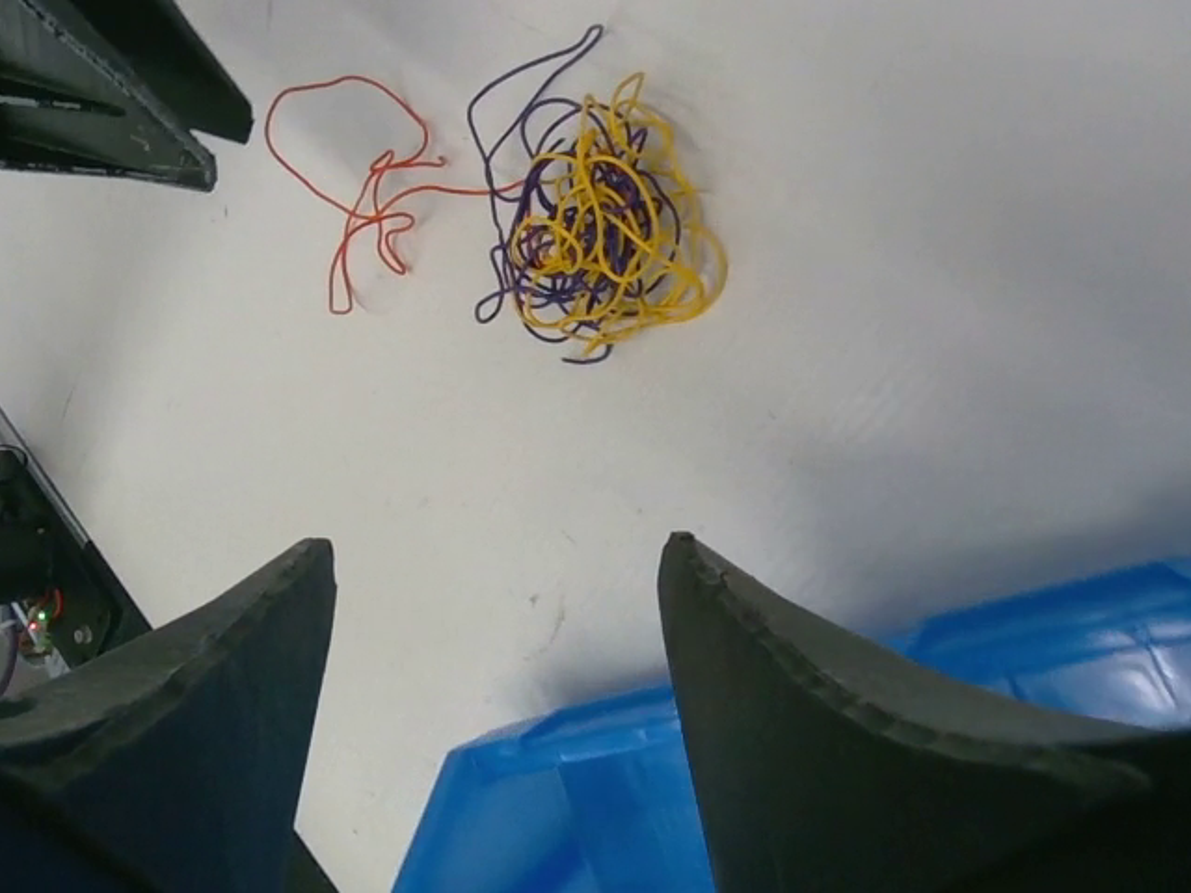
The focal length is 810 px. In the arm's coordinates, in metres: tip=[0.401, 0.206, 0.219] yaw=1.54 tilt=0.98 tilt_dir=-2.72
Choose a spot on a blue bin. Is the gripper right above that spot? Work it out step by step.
Blue bin: at (533, 826)
Going straight down, the gripper lands at: (780, 483)
Gap right in the picture: about -0.098 m
Gap up in the picture: about -0.154 m
Picture right, in the arm's axes = (cos(yaw), sin(yaw)) = (cos(1.54), sin(1.54)) = (0.031, 1.000)
Picture up, in the arm's axes = (-sin(yaw), cos(yaw)) = (-1.000, 0.031)
Move = gap right * picture right + gap up * picture up = -0.098 * (0.031, 1.000) + (-0.154) * (-1.000, 0.031) = (0.151, -0.103) m
Target = tip + move = (0.401, 0.206) + (0.151, -0.103) = (0.552, 0.103) m
Length of the move = sqrt(0.151^2 + (-0.103)^2) = 0.183 m
Lined up (within 0.02 m)? 0.183 >= 0.02, so no
